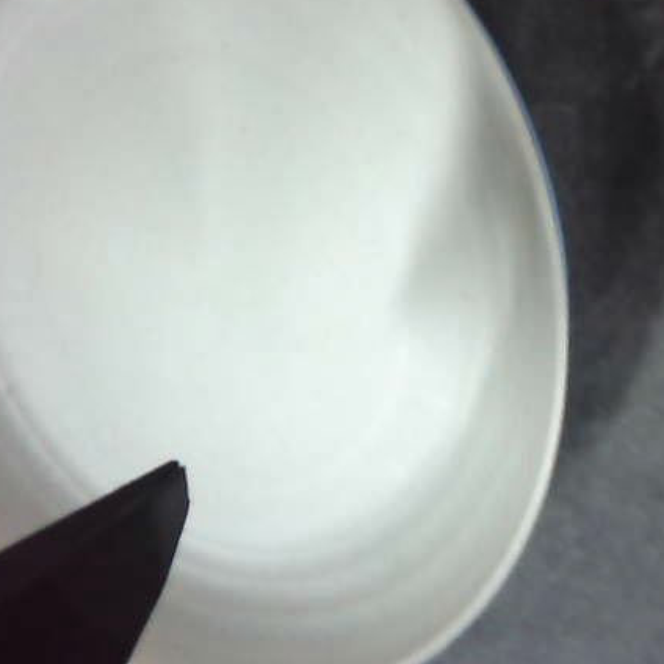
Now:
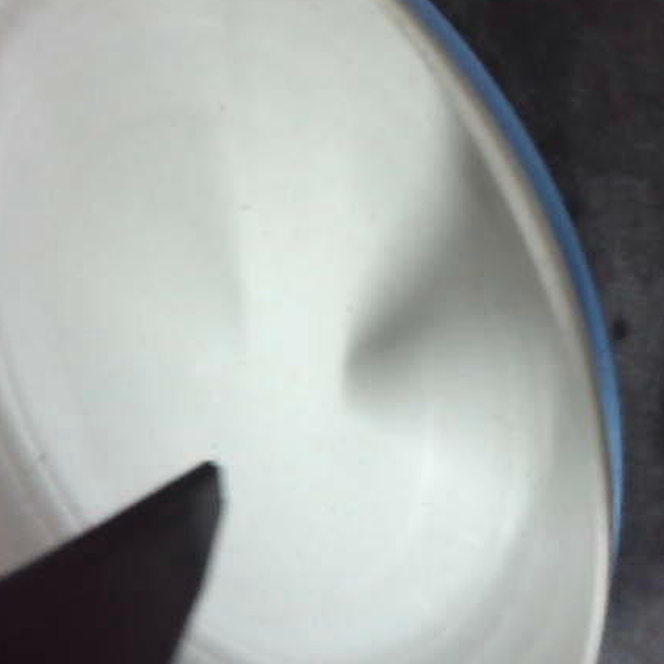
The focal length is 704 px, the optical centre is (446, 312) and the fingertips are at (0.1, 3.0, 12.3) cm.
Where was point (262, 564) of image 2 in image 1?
[242, 464]
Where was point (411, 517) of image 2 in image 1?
[388, 394]
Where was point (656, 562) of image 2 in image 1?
[584, 420]
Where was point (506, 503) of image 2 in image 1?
[472, 366]
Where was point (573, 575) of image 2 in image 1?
[532, 408]
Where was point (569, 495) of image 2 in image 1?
[527, 345]
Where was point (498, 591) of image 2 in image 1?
[465, 444]
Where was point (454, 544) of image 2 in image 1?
[426, 411]
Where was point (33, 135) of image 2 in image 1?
[27, 74]
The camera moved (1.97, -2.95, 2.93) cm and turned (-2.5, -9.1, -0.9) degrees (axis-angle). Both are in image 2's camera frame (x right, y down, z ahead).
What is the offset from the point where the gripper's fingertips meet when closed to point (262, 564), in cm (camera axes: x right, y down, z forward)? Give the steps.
Match in image 1: (242, 464)
Lens distortion: small
Corrected for the turn = (242, 464) rotated by (2.5, 9.1, 0.9) degrees = (358, 425)
Shift in y = 425 - 564 = -139 px
Pixels from centre = 425 - 312 = 113 px
Depth = (focal length · move down - pixels from centre · move ahead) / shift = (704 · (-2.95) - 113 · 2.93) / (-139) = (-2076.8 - 331.09) / (-139) = -2407.89 / (-139) = 17.3 cm
Right of the camera = (x - centre x) · depth / focal length = (262 - 446) · 17.3 / 704 = -4.5 cm
Down from the camera = (y - centre y) · depth / focal length = (564 - 312) · 17.3 / 704 = 6.2 cm
From the fingertips = (right, down, depth) - fingertips = (-4.5, 6.2, 17.3) - (0.1, 3.0, 12.3) = (-4.6, 3.2, 5.0) cm
Is that point where the fingertips would close? no
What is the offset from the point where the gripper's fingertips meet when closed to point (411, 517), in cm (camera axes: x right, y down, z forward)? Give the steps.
Match in image 1: (388, 394)
Lens distortion: small
Corrected for the turn = (388, 394) rotated by (2.5, 9.1, 0.9) degrees = (499, 363)
Shift in y = 363 - 517 = -154 px
Pixels from centre = 363 - 312 = 51 px
Depth = (focal length · move down - pixels from centre · move ahead) / shift = (704 · (-2.95) - 51 · 2.93) / (-154) = (-2076.8 - 149.43) / (-154) = -2226.23 / (-154) = 14.5 cm
Right of the camera = (x - centre x) · depth / focal length = (411 - 446) · 14.5 / 704 = -0.7 cm
Down from the camera = (y - centre y) · depth / focal length = (517 - 312) · 14.5 / 704 = 4.2 cm
From the fingertips = (right, down, depth) - fingertips = (-0.7, 4.2, 14.5) - (0.1, 3.0, 12.3) = (-0.8, 1.2, 2.2) cm
Is that point where the fingertips would close? no
